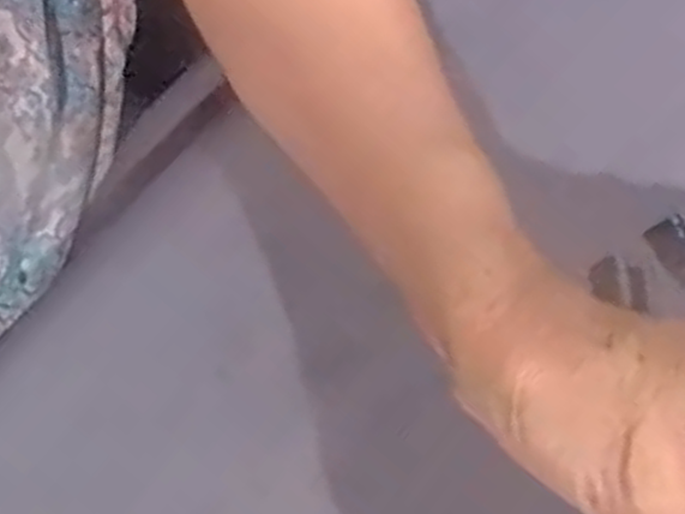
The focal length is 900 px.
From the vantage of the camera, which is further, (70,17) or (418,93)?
(70,17)

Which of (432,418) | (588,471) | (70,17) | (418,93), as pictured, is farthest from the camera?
(70,17)

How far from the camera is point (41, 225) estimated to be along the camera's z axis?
1.249 ft

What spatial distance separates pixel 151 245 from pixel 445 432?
0.119 meters

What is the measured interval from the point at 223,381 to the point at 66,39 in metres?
0.169

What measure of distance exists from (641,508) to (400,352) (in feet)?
0.337

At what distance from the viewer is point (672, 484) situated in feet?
0.745

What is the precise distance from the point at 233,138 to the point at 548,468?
15.6cm

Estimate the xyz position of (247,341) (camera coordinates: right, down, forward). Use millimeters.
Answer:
(-33, 29, 312)

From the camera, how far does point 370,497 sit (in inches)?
11.89

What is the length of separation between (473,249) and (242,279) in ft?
0.322

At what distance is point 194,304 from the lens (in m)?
0.312

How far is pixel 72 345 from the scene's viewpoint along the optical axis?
12.12 inches

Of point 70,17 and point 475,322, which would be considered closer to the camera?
point 475,322

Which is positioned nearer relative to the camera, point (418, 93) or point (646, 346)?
point (646, 346)

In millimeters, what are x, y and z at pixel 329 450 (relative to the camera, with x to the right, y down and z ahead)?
(-4, 64, 305)

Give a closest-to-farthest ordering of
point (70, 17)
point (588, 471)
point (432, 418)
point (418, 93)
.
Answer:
point (588, 471), point (418, 93), point (432, 418), point (70, 17)

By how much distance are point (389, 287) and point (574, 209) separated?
7.6 cm

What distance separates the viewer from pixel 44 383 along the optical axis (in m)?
0.305

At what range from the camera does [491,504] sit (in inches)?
11.90

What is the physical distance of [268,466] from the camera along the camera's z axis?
11.97 inches

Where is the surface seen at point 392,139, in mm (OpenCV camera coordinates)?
(15, -34, 262)

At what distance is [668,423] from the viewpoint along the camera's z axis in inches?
8.99
